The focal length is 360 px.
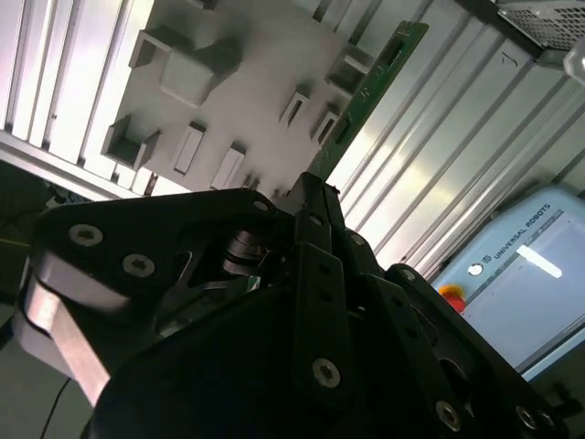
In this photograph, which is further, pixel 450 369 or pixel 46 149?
pixel 46 149

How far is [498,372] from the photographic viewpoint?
0.09 meters

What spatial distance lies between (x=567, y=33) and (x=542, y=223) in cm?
20.1

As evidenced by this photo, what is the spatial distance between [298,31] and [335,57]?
42 millimetres

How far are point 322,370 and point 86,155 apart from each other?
16.72 inches

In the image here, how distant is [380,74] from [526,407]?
143 millimetres

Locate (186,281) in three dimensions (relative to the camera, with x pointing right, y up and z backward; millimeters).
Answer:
(-29, -18, -101)

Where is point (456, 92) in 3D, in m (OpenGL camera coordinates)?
(0.166, 0.124, -0.361)

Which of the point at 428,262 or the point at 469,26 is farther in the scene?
the point at 428,262

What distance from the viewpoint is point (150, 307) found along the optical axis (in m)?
0.07

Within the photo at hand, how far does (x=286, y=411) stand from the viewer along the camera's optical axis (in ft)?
0.20

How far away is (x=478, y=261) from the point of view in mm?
420

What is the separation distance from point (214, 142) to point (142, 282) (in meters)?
0.33

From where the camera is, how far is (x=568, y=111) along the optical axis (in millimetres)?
366

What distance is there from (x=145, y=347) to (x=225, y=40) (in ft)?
1.08

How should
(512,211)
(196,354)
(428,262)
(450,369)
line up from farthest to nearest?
(428,262) > (512,211) > (450,369) > (196,354)

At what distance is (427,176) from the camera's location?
40.6cm

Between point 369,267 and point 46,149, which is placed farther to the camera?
point 46,149

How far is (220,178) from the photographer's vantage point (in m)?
0.40

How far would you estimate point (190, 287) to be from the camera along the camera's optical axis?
0.10 metres

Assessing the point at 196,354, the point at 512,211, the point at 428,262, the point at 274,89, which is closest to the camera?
the point at 196,354

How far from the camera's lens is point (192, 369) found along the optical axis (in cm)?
6.1

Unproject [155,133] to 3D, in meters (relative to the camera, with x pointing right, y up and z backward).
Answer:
(-0.140, 0.086, -0.374)
